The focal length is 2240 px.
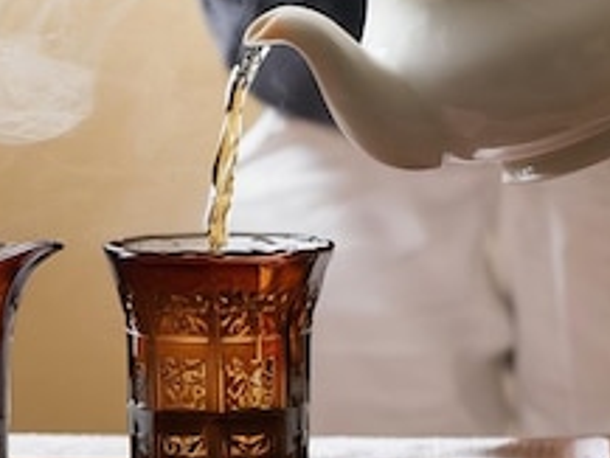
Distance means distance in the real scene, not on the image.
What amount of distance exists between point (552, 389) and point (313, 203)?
0.25 meters

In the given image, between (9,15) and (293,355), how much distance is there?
2230 millimetres

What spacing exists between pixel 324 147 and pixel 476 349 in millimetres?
212

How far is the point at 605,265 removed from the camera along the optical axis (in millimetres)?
1863

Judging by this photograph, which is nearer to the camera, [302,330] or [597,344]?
[302,330]

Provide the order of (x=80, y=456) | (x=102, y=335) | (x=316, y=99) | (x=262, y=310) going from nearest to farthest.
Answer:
(x=262, y=310) → (x=80, y=456) → (x=316, y=99) → (x=102, y=335)

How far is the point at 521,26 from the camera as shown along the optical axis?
44.2 inches

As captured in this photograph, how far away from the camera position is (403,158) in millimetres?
1167

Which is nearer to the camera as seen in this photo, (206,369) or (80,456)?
(206,369)

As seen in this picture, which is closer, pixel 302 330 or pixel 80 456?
pixel 302 330

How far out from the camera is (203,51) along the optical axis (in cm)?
322

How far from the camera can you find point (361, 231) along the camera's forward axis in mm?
1862

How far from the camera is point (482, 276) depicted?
1.88 meters

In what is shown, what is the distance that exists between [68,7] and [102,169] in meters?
0.28

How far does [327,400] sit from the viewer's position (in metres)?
1.88

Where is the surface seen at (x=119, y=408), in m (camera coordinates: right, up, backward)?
(-0.26, -0.26, -3.18)

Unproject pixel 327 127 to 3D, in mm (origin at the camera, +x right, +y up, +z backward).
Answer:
(18, 83, -1838)

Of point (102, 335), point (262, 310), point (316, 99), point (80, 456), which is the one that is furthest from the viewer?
point (102, 335)

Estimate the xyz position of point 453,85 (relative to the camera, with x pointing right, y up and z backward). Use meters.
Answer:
(0.08, 0.07, -1.13)

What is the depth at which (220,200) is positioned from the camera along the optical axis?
48.2 inches

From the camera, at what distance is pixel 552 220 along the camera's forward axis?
1.86 metres

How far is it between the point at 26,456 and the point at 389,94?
1.34 feet

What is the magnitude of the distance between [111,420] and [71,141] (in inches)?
16.0
